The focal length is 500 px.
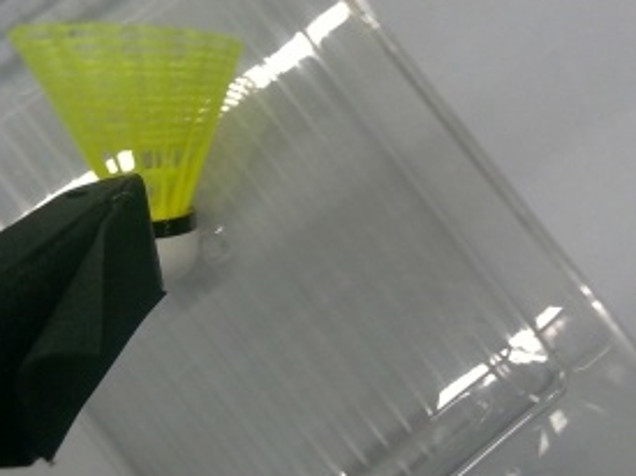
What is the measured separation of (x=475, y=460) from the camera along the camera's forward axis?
188mm

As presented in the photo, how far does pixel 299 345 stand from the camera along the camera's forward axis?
0.19 m

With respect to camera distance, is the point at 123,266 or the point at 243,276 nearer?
the point at 123,266

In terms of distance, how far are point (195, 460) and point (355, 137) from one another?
0.14 m

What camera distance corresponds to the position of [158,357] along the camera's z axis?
0.20 meters

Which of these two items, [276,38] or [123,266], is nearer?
[123,266]

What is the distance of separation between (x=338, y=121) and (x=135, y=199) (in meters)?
0.12

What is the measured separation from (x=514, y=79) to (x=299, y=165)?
9.2 centimetres

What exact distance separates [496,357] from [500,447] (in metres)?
0.04

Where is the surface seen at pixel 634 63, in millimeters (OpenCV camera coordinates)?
(130, -72, 188)

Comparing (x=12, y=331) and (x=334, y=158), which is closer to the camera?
(x=12, y=331)

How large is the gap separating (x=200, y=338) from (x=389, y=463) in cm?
8.5

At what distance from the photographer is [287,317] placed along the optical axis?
0.636 ft

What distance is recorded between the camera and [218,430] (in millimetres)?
194

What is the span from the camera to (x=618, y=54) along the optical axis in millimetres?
189

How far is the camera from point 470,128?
0.629 feet

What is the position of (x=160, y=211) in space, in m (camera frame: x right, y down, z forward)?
(-0.049, -0.009, 0.168)

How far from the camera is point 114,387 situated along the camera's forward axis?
197mm

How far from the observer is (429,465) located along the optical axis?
0.19 metres

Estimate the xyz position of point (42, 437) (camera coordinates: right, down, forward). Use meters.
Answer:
(-0.031, 0.023, 0.062)

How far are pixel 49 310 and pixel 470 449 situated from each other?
0.550 ft
